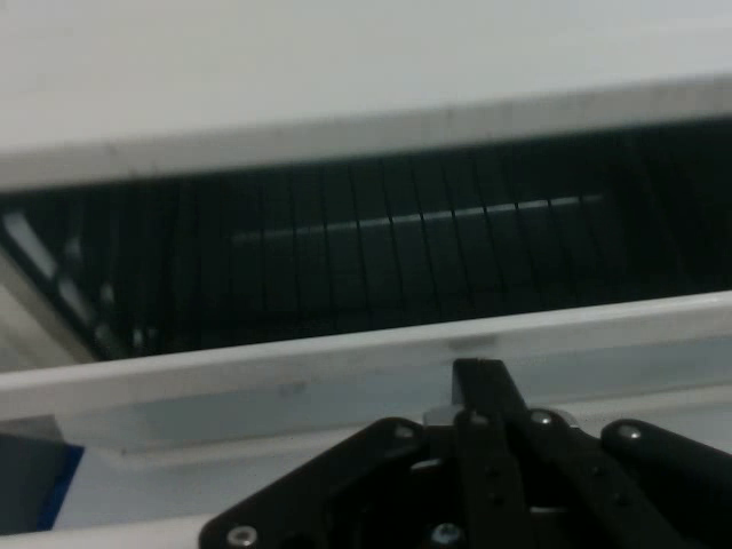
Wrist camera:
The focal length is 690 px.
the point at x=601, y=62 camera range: 21 centimetres
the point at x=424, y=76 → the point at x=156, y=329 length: 30 centimetres
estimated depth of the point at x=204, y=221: 53 centimetres
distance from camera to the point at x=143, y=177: 21 centimetres
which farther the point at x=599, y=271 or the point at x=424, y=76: the point at x=599, y=271
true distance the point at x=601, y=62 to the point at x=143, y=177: 14 centimetres
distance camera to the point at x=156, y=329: 44 centimetres
